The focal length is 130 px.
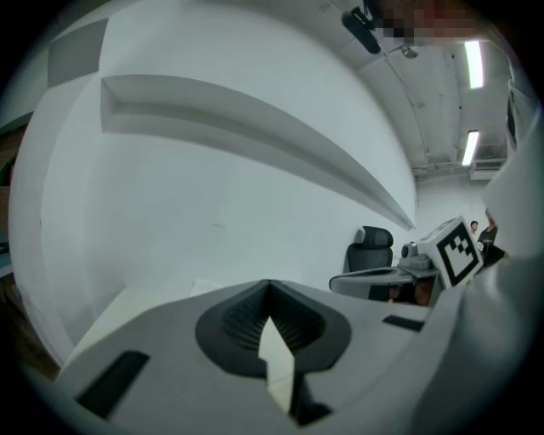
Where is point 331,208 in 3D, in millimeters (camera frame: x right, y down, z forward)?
(356, -52, 729)

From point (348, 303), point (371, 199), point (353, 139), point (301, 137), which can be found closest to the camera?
point (348, 303)

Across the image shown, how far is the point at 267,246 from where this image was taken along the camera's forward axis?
0.545 m

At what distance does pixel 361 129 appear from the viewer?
2.163 feet

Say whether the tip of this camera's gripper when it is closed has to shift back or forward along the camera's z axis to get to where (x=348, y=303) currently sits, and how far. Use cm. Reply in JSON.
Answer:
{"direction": "back", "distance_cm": 5.5}

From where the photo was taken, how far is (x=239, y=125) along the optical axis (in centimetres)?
46.6

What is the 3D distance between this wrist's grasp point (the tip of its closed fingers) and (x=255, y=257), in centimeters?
43.4

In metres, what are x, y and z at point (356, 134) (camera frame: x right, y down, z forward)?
(0.515, -0.503, 0.616)

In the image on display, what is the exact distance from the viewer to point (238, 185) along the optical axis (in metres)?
0.481

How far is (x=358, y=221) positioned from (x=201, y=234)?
1043mm

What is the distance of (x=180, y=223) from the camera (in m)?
0.390

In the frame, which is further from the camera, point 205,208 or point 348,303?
point 205,208

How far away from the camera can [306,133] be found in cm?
48.5

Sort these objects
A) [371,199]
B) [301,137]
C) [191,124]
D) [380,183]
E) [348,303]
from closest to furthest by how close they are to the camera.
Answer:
[348,303] → [191,124] → [301,137] → [380,183] → [371,199]

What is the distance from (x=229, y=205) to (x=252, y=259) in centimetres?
24.1

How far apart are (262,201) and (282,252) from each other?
253 mm

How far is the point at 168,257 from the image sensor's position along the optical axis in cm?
37.1

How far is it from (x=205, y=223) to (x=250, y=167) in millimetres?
281

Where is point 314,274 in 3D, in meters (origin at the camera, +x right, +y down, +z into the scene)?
(0.244, 0.334, 0.685)

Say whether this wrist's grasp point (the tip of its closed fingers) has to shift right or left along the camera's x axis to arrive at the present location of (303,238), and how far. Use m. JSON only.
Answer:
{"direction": "right", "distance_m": 0.150}

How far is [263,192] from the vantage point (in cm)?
52.8

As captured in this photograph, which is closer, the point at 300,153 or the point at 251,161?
the point at 251,161

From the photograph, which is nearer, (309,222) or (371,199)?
(309,222)

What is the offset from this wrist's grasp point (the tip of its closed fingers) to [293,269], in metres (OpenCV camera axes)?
(0.102, 0.213, 0.505)

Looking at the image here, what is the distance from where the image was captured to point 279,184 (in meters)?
0.562

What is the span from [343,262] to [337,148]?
0.748 metres

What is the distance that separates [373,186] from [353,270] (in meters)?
0.686
